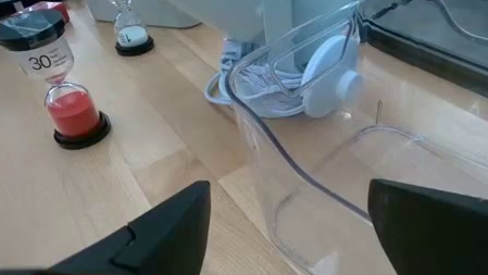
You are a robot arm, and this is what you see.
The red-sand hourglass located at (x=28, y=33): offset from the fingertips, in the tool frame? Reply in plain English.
In the end effector's own frame, reaching the red-sand hourglass located at (x=28, y=33) takes a move of 0.166 metres left, 0.038 metres up and 0.150 metres forward.
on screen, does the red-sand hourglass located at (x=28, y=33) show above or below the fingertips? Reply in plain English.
The red-sand hourglass located at (x=28, y=33) appears above the fingertips in the image.
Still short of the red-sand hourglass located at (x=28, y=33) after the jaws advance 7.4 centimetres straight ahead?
Yes
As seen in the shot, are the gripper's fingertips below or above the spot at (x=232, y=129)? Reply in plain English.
In the shot, the gripper's fingertips are below the spot at (x=232, y=129).
